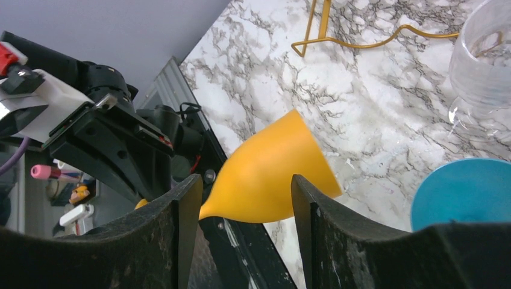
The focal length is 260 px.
Which half of the photo could you skip when looking for the blue cup at column 463, row 192, right or left?
left
Suppose the blue cup at column 463, row 192 stays put and the yellow cup at column 279, row 153 is blown away from it. Would the yellow cup at column 279, row 153 drift to the right in the photo?
no
